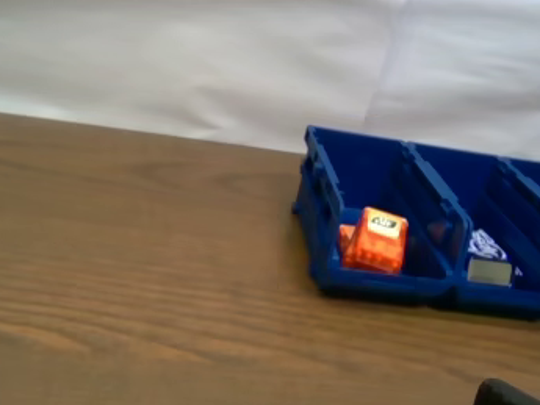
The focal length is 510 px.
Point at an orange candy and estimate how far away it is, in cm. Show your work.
Pixel: (374, 252)
Edges: (352, 236), (405, 245)
Apparent size = √((405 - 352)² + (245 - 236)²) = 54 px
Physical size ≈ 4.0 cm
Depth = focal length × physical size / apparent size = 510 × 4.0 / 54 = 37.8 cm
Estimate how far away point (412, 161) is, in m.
0.451
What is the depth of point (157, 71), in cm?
56.6
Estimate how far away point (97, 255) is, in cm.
39.8
